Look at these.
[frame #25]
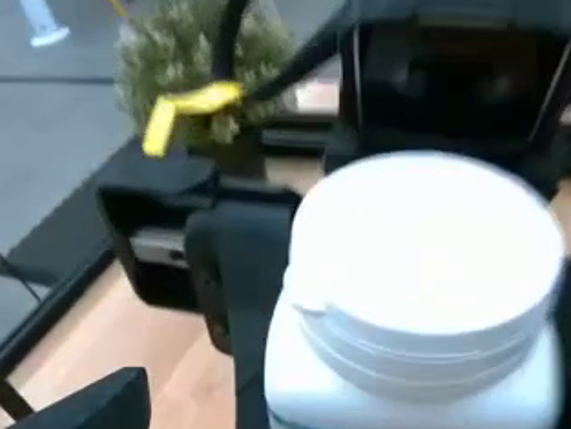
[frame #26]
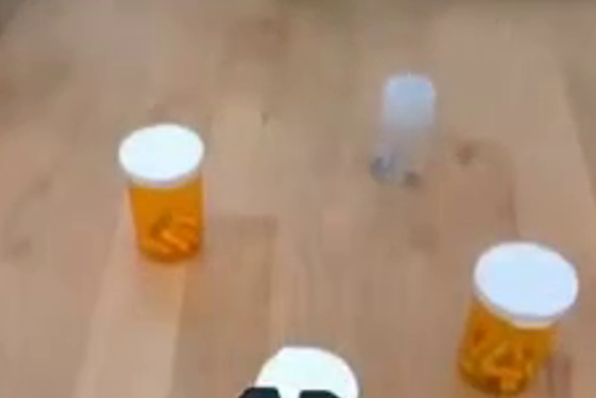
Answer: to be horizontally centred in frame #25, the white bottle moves left.
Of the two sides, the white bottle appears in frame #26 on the right.
